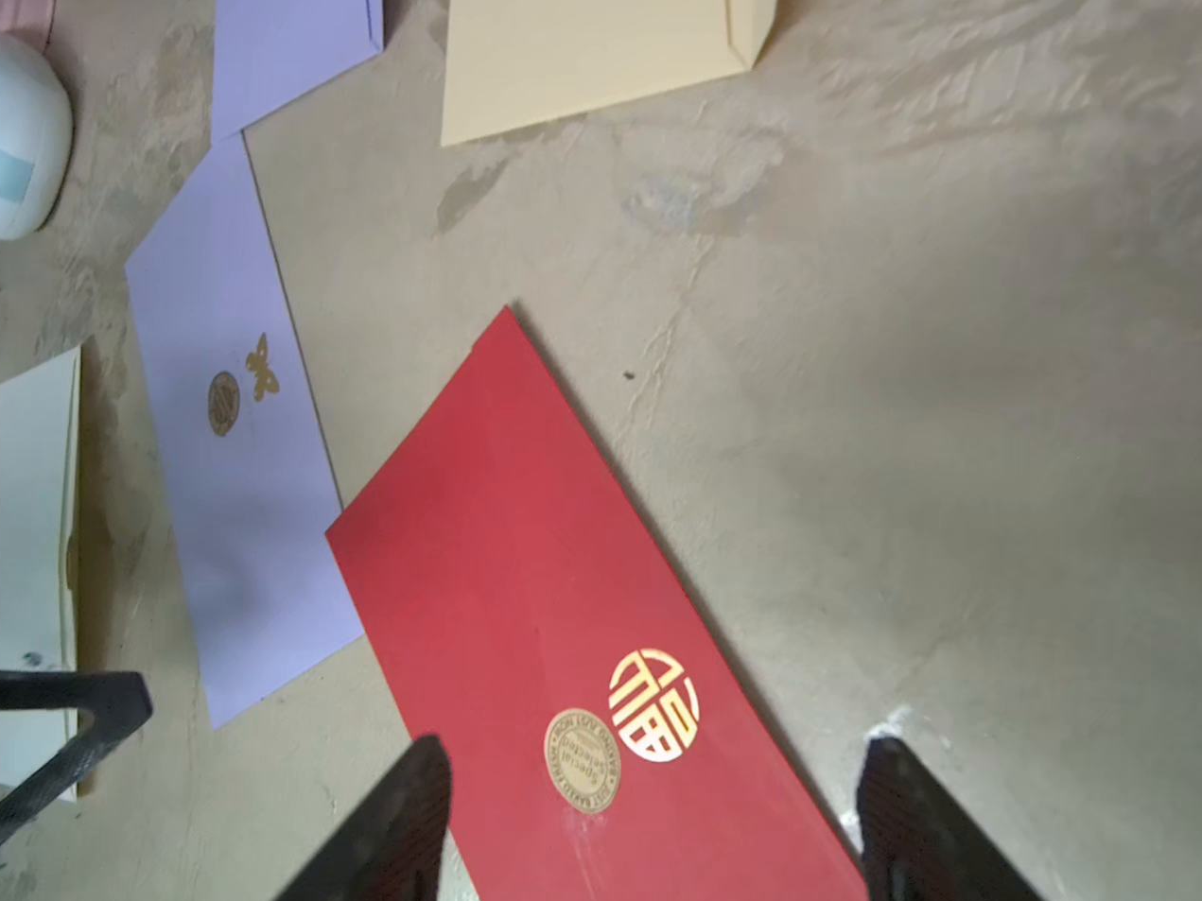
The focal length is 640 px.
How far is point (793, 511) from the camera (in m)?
0.151
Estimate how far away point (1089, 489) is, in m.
0.123
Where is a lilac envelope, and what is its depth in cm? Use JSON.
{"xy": [253, 494], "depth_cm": 25.8}
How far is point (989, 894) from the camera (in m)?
0.066
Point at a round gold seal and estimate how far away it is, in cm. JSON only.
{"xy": [582, 743], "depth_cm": 17.6}
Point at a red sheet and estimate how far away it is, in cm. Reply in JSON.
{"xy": [512, 585], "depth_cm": 19.0}
